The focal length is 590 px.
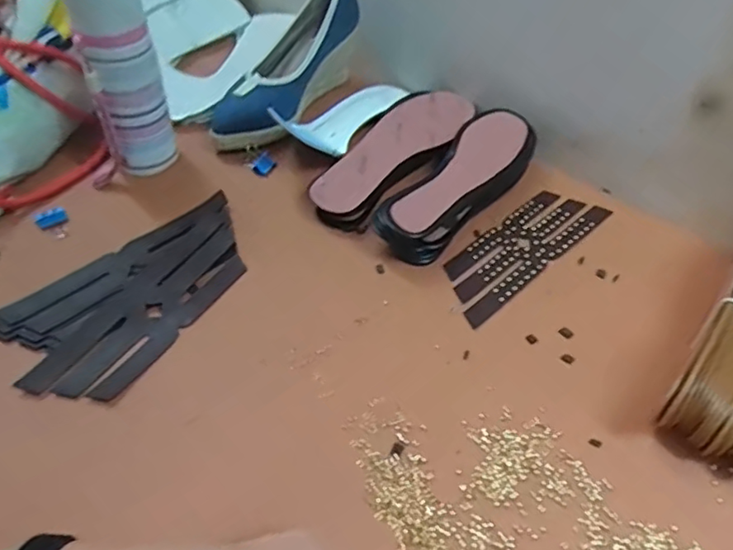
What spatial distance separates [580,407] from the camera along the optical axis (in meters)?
0.478

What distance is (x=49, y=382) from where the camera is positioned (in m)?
0.464

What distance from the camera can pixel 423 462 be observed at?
440 millimetres

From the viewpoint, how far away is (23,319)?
1.639 ft

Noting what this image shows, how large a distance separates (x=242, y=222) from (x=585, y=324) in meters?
0.333

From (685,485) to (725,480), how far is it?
0.032m

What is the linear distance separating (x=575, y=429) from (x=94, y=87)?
1.692 feet

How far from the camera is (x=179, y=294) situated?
1.730 ft

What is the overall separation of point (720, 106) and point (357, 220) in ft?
1.102

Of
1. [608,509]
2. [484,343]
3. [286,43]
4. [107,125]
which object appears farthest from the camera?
[286,43]

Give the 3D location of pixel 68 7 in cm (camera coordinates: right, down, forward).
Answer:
(-26.1, -23.4, 52.8)

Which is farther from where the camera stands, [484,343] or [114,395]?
[484,343]

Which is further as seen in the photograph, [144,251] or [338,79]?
[338,79]

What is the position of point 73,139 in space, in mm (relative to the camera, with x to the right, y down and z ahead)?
(-300, -139, 617)

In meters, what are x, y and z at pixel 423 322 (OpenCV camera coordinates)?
(0.050, 0.041, 0.517)

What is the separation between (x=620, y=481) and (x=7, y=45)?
67.9 centimetres

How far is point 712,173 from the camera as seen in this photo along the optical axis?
544 mm

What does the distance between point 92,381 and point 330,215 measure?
9.90 inches

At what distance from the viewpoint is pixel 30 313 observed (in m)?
0.503

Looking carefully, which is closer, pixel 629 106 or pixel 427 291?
pixel 427 291

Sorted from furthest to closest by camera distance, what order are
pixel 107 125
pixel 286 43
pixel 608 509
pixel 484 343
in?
pixel 286 43 → pixel 107 125 → pixel 484 343 → pixel 608 509

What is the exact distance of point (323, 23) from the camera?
62.3 centimetres

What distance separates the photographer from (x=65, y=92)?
61.5 centimetres
